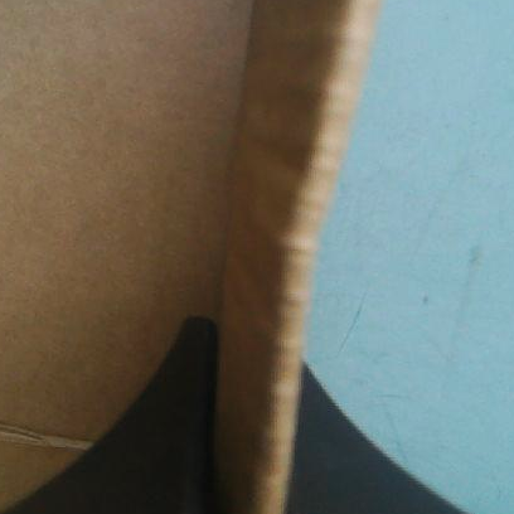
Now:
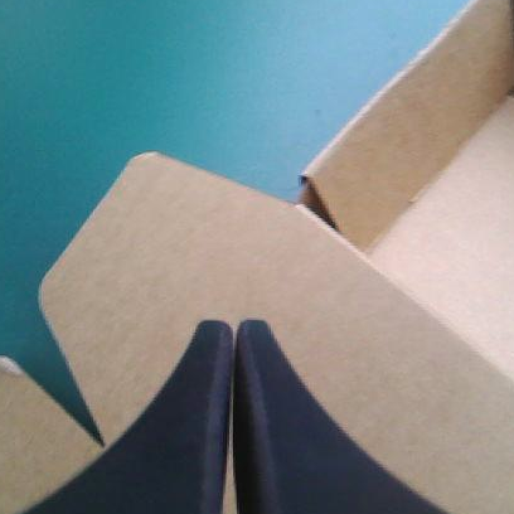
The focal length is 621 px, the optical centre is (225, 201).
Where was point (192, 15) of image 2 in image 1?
out of view
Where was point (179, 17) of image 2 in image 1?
out of view
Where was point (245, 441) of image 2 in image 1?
on the gripper
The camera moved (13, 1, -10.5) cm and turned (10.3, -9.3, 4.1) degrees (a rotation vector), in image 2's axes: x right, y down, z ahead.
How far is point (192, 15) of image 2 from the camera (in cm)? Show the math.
Match in image 1: out of view, so can't triangulate
Depth ≈ 51.9 cm
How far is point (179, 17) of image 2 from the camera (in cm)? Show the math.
Match in image 1: out of view, so can't triangulate
Depth ≈ 52.0 cm
